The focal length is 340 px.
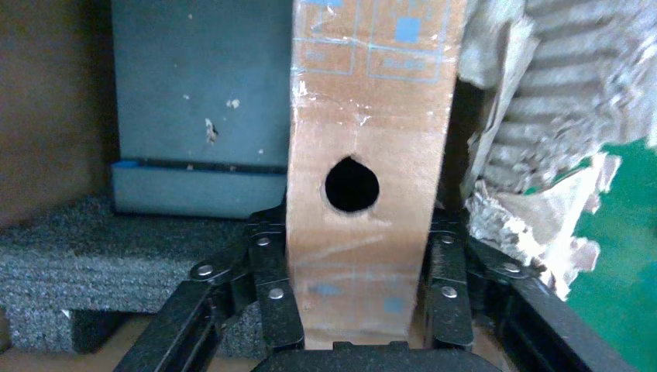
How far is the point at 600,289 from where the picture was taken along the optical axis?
30.5 cm

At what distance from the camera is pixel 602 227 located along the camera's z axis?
0.938 ft

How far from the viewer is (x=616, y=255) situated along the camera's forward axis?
29.5cm

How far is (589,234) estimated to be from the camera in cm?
28.7

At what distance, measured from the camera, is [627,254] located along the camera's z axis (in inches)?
11.66

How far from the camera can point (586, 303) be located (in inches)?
12.15

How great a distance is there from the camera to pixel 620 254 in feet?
0.970

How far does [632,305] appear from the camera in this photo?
31.3 centimetres

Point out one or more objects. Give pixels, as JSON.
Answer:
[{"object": "cardboard box", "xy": [365, 108]}]
